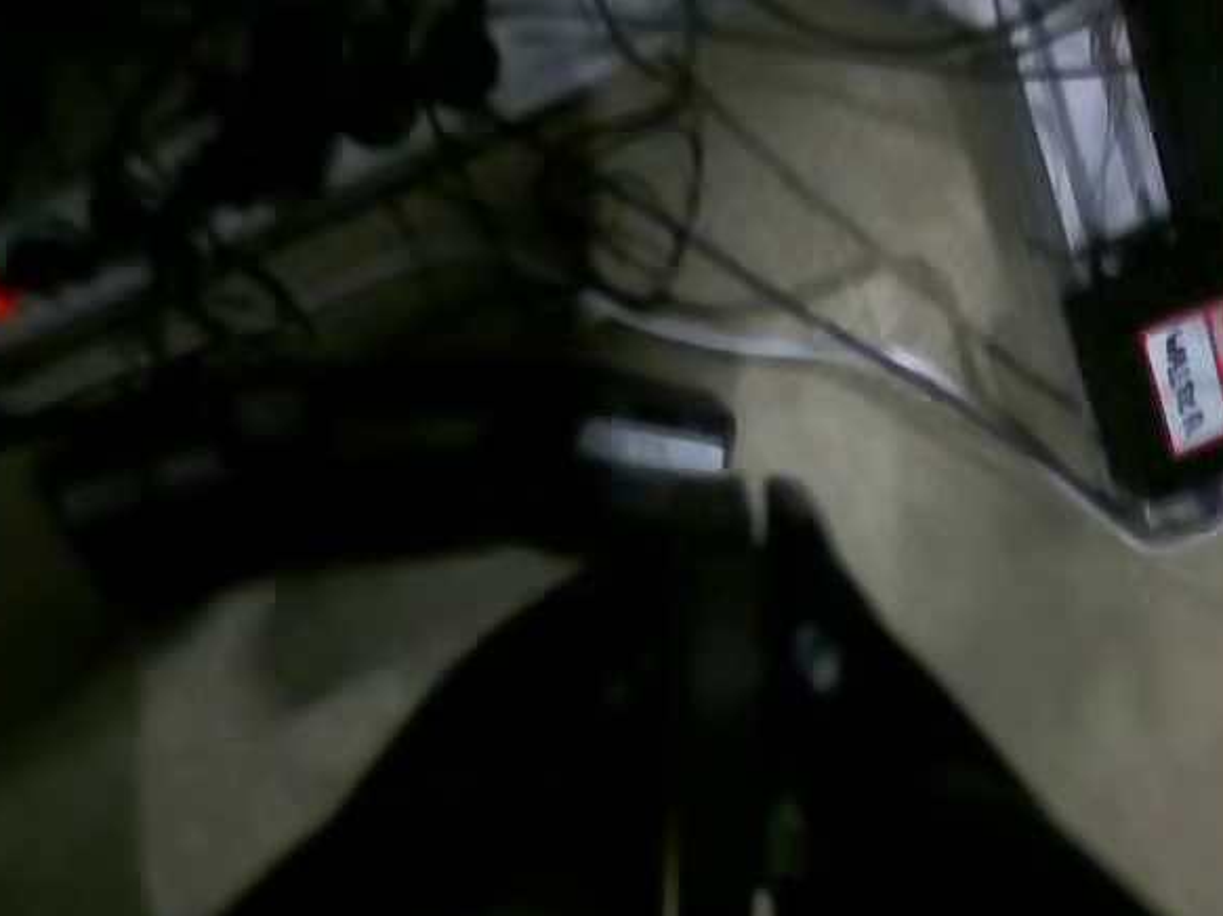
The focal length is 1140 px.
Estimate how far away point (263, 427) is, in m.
0.592
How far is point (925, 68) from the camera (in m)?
0.586
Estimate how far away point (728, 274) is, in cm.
62.1
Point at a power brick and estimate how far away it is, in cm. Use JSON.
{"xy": [1184, 385], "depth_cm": 57.8}
